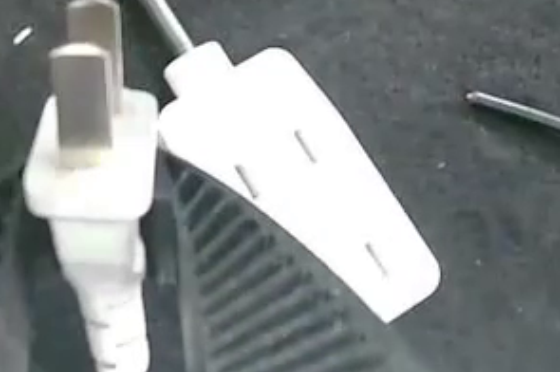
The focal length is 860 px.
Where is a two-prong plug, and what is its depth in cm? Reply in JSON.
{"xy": [86, 171], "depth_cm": 11.0}
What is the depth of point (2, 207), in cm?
11.0
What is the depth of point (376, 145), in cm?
16.7
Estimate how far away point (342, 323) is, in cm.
9.4
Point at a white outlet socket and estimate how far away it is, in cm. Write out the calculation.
Location: (310, 179)
Edges: (175, 60), (439, 268)
Apparent size = sqrt((439 - 175)^2 + (268 - 60)^2) = 336 px
Real size ≈ 5.8 cm
Depth = focal length * real size / apparent size = 860 * 5.8 / 336 = 14.8 cm
